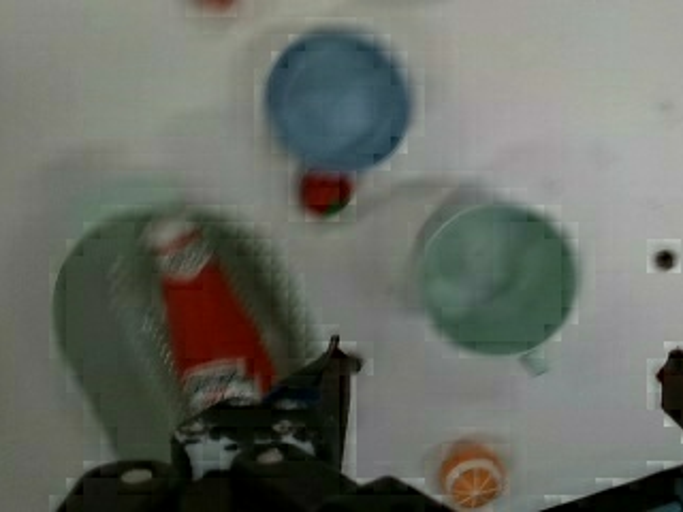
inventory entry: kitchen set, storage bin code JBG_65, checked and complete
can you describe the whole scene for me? a blurry view looks down on a pale surface with a blue bowl, a green cup and a green basket-like container holding a red and white bottle. a small red item sits just below the blue bowl, and an orange piece with a citrus slice pattern is near the bottom. black gripper parts show along the bottom edge.
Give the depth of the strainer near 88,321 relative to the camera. Approx. 0.536 m
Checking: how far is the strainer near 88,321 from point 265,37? Approx. 0.265 m
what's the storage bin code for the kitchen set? the storage bin code is JBG_65.
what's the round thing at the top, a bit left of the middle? a blue bowl
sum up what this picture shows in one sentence a robot gripper's view of a pale tabletop with a few dishes, a bottle and some small food-like items on it.
